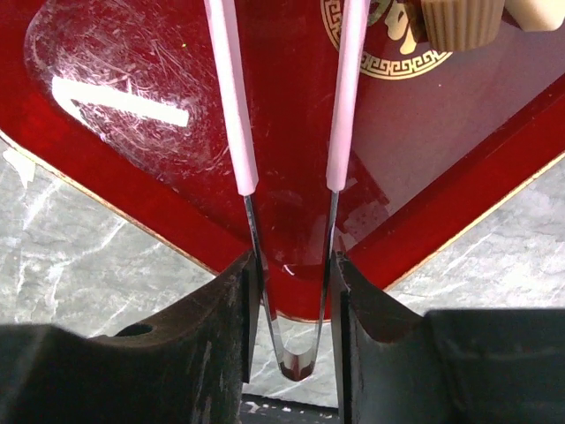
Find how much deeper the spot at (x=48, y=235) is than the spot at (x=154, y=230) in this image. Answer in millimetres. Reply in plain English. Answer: Something like 24mm.
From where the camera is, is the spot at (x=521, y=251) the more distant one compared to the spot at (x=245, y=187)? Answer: Yep.
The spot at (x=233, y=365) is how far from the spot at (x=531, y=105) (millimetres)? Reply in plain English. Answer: Around 146mm.
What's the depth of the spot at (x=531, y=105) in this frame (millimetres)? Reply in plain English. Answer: Estimated at 145mm.
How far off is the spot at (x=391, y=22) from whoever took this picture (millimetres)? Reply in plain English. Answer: Roughly 126mm.
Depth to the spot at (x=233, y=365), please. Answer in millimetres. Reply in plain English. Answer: Somewhere near 110mm.
